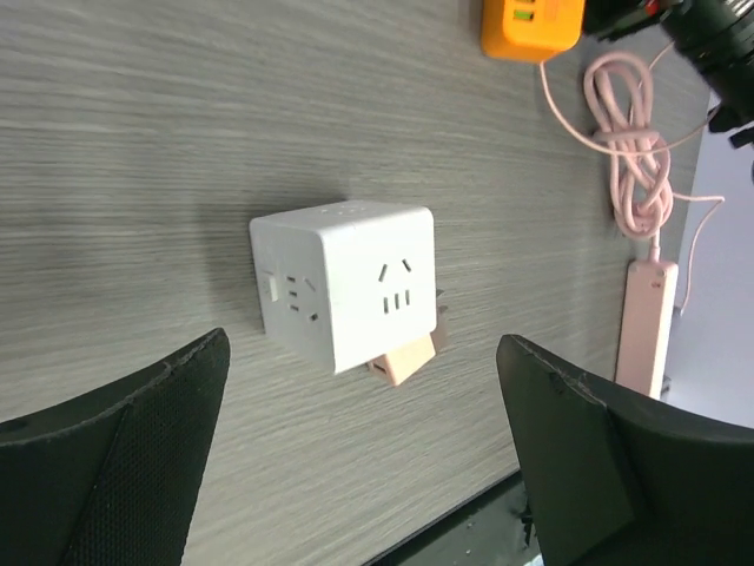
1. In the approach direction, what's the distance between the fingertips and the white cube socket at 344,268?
approximately 35 mm
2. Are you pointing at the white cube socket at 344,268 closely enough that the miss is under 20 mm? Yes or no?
yes
